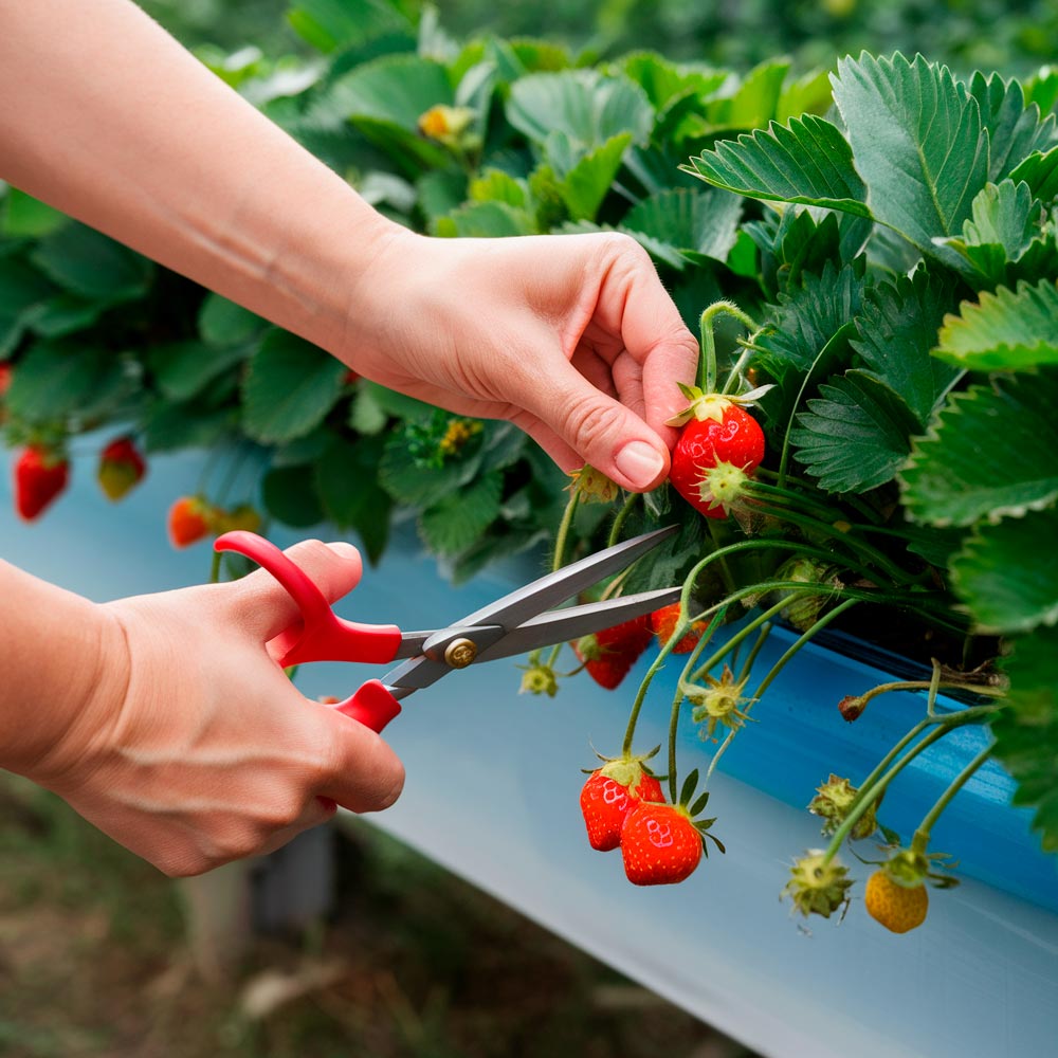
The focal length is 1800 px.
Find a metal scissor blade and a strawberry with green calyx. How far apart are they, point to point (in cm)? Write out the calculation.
Metal scissor blade: pixel (565, 583), depth ~ 62.9 cm
Strawberry with green calyx: pixel (715, 449), depth ~ 58.9 cm
Difference across the image ~ 6.6 cm
Depth difference = 62.9 - 58.9 = 4.0 cm
Straight-line distance = sqrt(difference across the image**2 + depth difference**2) = sqrt(6.6**2 + 4.0**2) = 7.7 cm
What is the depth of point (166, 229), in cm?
74.8
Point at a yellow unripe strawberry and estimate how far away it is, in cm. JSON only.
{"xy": [895, 903], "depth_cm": 53.9}
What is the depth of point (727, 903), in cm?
69.8
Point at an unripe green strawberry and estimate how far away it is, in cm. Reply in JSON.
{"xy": [120, 468], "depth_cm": 102.2}
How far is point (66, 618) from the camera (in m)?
0.566
